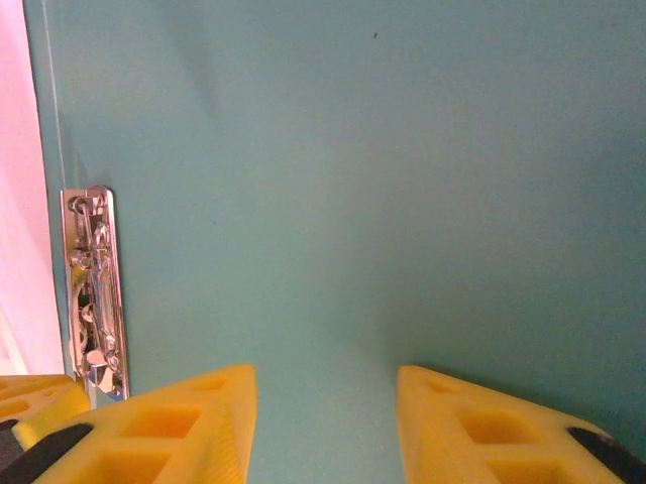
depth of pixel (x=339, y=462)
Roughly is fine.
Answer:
4 in
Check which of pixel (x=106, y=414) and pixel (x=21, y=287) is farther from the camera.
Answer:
Pixel (x=21, y=287)
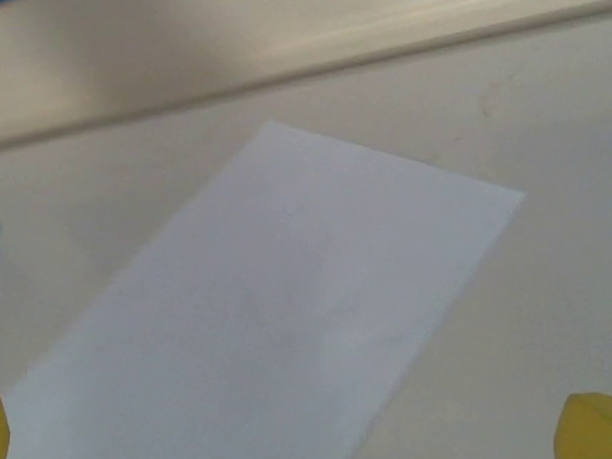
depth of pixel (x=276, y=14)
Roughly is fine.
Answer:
18 in
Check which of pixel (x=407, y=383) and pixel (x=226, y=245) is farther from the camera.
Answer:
Pixel (x=226, y=245)
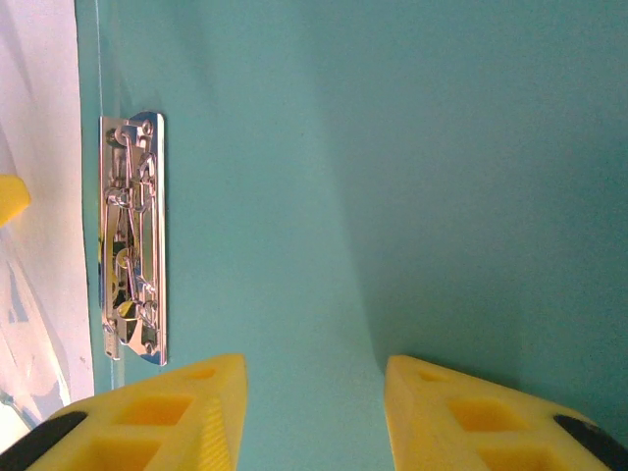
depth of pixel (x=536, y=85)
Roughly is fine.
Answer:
3 in
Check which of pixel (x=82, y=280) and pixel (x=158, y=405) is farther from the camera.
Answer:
Pixel (x=82, y=280)
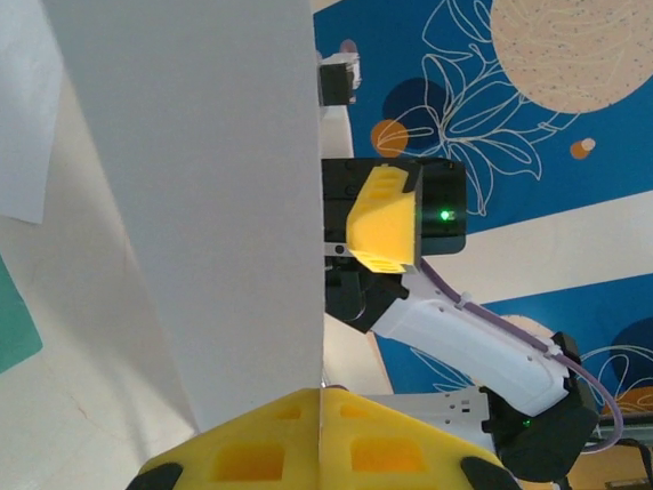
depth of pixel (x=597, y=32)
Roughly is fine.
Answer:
24 in
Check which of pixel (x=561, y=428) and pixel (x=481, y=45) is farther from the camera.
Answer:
Pixel (x=481, y=45)
